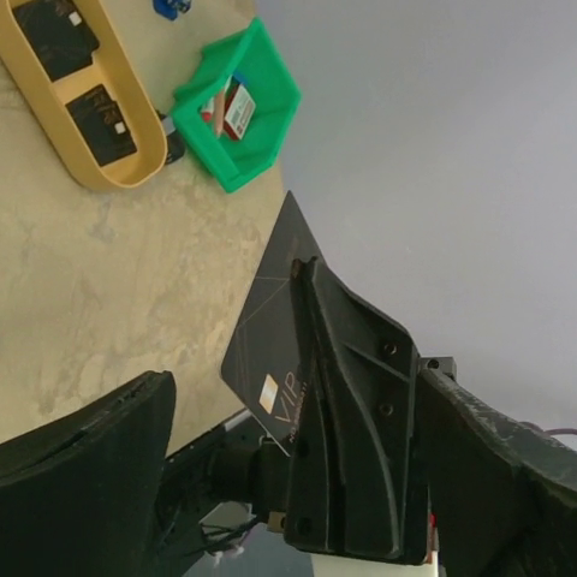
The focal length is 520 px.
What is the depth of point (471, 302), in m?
0.748
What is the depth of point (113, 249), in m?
0.512
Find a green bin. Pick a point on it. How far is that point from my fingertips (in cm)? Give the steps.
Where the fingertips would meet: pixel (293, 381), depth: about 14.8 cm
Green bin: pixel (243, 53), depth: about 59.6 cm
Ahead = object depth - fingertip depth = 59.6 - 14.8 = 44.8 cm
Right of the fingertips: about -8.1 cm
Down from the fingertips: about -30.3 cm
Total distance = sqrt(ahead^2 + right^2 + down^2) = sqrt(44.8^2 + (-8.1)^2 + (-30.3)^2) = 54.7 cm
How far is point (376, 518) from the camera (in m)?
0.207
